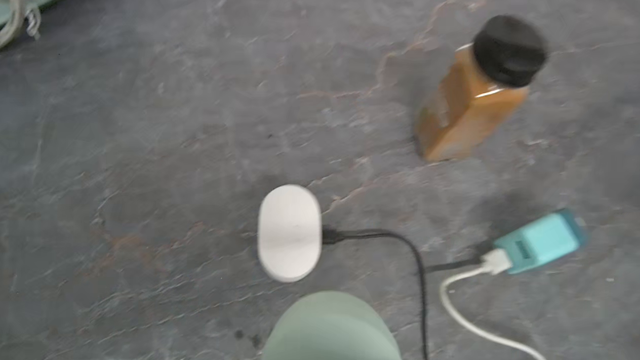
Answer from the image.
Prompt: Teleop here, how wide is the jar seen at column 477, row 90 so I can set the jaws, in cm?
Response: 5.0 cm

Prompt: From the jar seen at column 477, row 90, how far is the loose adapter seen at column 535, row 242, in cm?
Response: 10.4 cm

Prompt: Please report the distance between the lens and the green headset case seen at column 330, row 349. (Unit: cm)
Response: 8.3 cm

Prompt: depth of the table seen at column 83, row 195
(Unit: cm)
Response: 23.4 cm

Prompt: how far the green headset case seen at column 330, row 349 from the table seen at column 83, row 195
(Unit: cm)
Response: 22.9 cm

